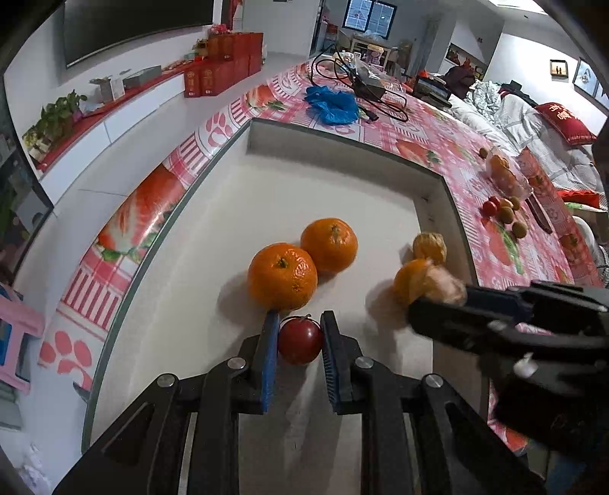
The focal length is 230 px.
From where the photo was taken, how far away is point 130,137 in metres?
1.099

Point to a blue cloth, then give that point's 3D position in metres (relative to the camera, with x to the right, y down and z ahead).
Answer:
[333, 104], at (0.055, -0.248, 0.311)

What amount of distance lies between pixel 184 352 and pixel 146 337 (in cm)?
2.6

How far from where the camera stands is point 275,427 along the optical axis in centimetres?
9.8

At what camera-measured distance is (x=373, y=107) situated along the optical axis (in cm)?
37.9

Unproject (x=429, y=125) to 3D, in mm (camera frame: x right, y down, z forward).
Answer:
(290, -296, 395)

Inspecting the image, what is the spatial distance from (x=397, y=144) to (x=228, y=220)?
0.885ft

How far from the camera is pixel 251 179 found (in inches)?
7.74

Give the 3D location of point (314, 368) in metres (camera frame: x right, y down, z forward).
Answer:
(0.009, 0.060, 0.120)

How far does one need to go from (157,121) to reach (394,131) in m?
1.689

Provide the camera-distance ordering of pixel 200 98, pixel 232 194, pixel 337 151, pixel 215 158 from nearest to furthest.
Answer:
1. pixel 215 158
2. pixel 232 194
3. pixel 337 151
4. pixel 200 98

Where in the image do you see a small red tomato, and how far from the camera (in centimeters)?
(300, 341), 10.5 centimeters

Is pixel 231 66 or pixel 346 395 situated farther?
pixel 231 66

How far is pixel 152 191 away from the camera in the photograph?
5.60 inches

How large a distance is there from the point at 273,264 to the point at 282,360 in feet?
0.172

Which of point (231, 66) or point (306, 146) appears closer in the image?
point (306, 146)

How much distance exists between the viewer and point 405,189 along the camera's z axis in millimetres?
222

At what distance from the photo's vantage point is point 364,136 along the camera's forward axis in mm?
285

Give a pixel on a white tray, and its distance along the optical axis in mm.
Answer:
[327, 178], 212 mm

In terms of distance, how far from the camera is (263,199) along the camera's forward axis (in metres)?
0.185
